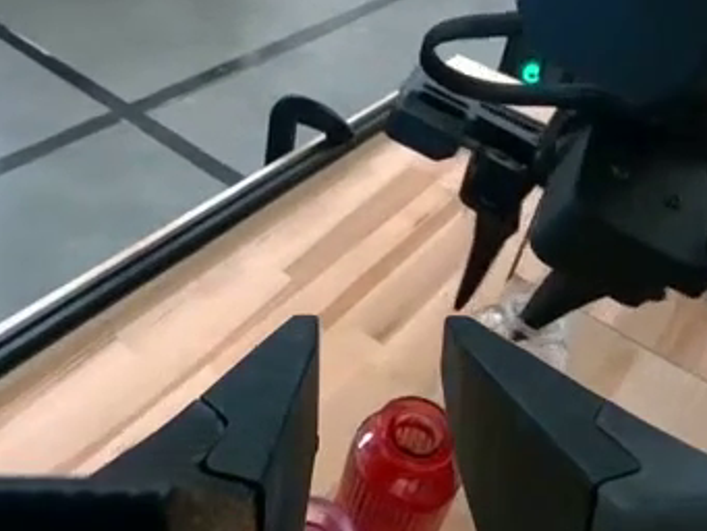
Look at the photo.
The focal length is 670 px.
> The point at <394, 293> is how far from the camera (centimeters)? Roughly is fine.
Around 60cm.
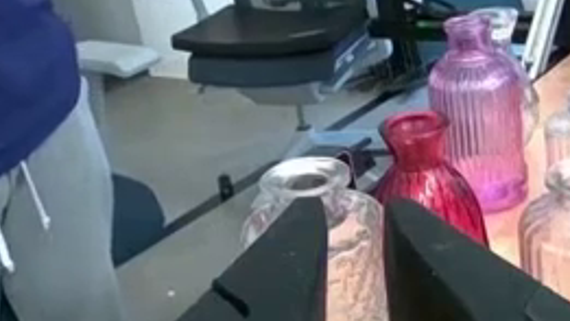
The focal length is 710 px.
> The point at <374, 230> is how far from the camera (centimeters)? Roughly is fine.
Around 35cm.
